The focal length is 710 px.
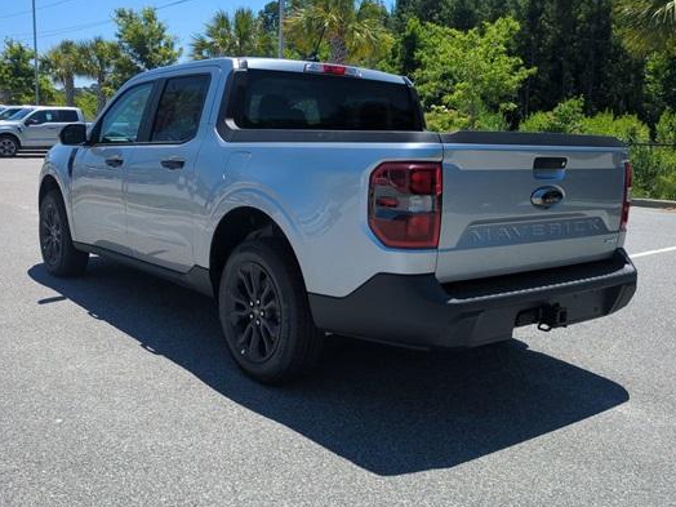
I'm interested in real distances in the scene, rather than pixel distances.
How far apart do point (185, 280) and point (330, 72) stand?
5.77ft

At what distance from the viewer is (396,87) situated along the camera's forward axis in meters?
5.49

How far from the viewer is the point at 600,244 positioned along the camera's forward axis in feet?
13.8

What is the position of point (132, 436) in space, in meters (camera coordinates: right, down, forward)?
(-1.00, 0.89, 3.47)

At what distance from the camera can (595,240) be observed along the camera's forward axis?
4.15 m

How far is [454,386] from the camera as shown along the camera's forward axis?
4273mm

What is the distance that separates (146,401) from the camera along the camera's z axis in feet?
12.8

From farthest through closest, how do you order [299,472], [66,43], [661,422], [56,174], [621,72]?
[66,43] > [621,72] > [56,174] > [661,422] > [299,472]

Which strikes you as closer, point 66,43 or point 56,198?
point 56,198

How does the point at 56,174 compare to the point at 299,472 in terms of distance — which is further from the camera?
the point at 56,174

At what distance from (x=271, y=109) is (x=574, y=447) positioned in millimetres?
2802

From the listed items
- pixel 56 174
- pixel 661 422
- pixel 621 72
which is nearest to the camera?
pixel 661 422

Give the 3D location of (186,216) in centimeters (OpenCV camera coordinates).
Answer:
(-99, -24, 466)

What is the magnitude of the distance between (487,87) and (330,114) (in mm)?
26293

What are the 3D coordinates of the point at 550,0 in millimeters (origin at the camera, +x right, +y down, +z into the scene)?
(11633, -13861, 38892)

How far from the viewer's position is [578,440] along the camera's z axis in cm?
355

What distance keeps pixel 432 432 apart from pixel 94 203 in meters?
3.67

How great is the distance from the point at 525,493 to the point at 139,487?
162 centimetres

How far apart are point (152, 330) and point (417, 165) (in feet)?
9.07

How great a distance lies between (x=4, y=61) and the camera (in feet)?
171

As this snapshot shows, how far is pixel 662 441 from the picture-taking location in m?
3.54

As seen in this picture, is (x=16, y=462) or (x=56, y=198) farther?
(x=56, y=198)

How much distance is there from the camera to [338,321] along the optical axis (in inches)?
141
